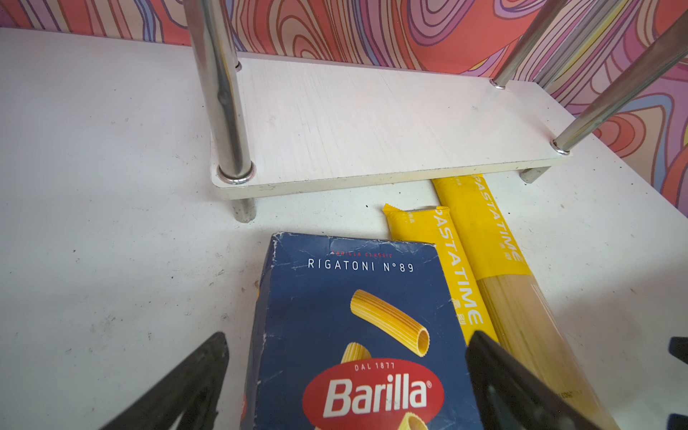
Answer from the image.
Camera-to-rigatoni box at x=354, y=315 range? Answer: around 166 millimeters
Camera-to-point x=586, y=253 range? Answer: around 354 millimeters
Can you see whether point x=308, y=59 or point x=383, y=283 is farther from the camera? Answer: point x=308, y=59
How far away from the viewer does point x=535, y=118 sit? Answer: around 409 millimeters
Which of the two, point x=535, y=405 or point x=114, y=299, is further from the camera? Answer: point x=114, y=299
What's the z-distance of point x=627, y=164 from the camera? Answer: around 591 millimeters
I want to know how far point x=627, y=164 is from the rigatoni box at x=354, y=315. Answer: around 826 millimeters
